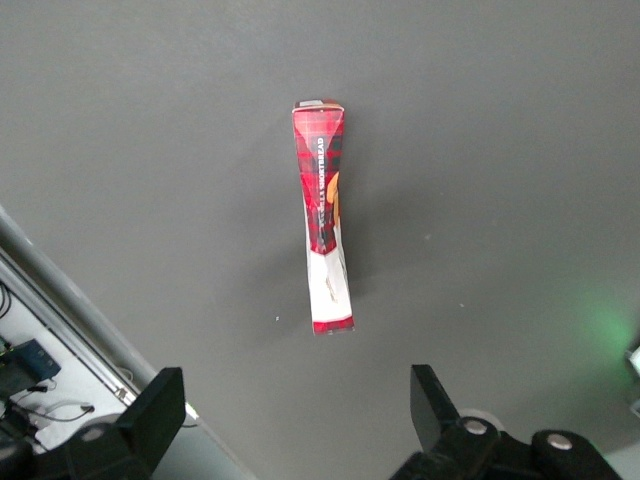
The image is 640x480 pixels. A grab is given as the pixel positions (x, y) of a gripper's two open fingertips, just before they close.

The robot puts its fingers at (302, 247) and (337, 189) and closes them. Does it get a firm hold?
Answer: No

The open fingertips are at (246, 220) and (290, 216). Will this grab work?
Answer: No

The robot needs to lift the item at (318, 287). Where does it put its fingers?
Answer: [[294, 228], [344, 223]]

